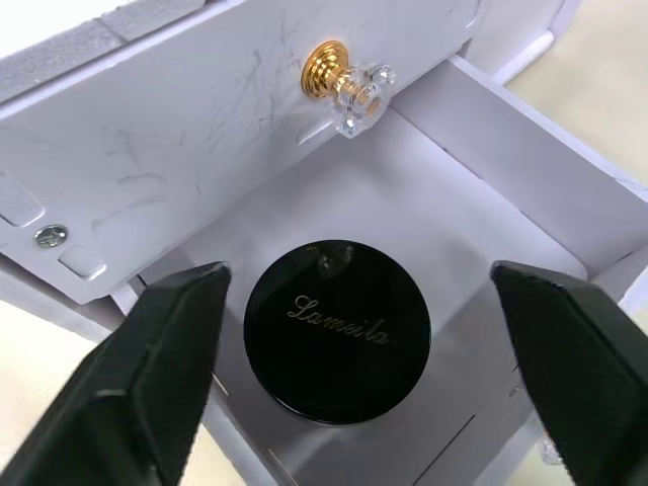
### Distance from camera to the black compact seen at (x=337, y=333): does it exceed 47 mm? (Y/N)
Y.

### What's the distance to the point at (x=512, y=119) from the camera position? [millimetres] Roughly is fine. Leave out the unit.
142

### Tell me the distance from the viewpoint to the point at (x=570, y=270). [millimetres] Roughly is fine. Leave out the unit.
153

